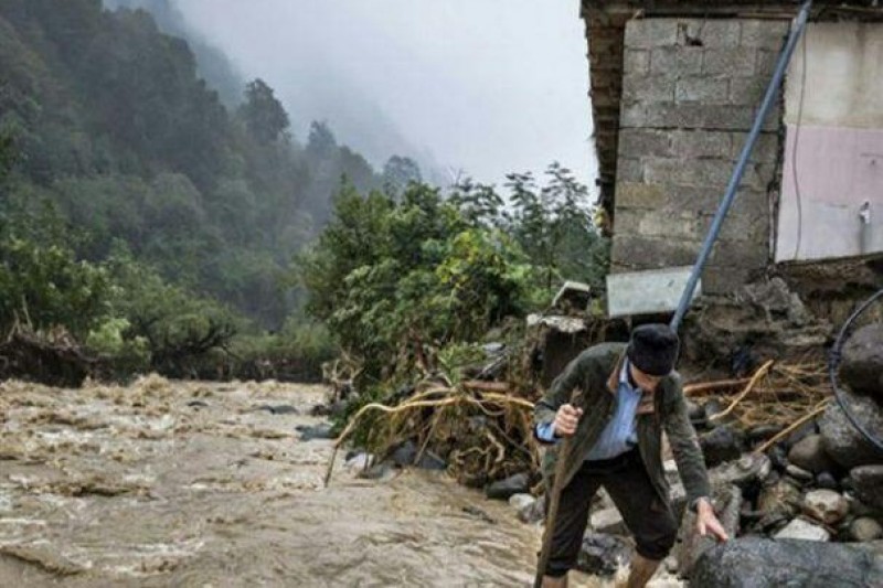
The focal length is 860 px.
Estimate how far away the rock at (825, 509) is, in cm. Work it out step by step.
Opposite edges: (801, 506), (849, 506)
Actual span ≈ 29.1 cm
Span in the image = 849 - 801 = 48 px
Depth = focal length × actual span / span in the image = 860 × 29.1 / 48 = 521.4 cm
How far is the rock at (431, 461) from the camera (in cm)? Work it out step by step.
Opposite edges: (416, 465), (446, 465)
Actual span ≈ 30.6 cm
Span in the image = 446 - 416 = 30 px
Depth = focal length × actual span / span in the image = 860 × 30.6 / 30 = 877.2 cm
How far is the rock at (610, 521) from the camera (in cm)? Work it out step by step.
Opposite edges: (589, 522), (624, 522)
Actual span ≈ 24.7 cm
Span in the image = 624 - 589 = 35 px
Depth = focal length × actual span / span in the image = 860 × 24.7 / 35 = 606.9 cm
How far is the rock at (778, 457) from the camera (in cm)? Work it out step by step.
Opposite edges: (772, 446), (783, 471)
Actual span ≈ 18.6 cm
Span in the image = √((783 - 772)² + (471 - 446)²) = 27 px
Depth = focal length × actual span / span in the image = 860 × 18.6 / 27 = 592.4 cm
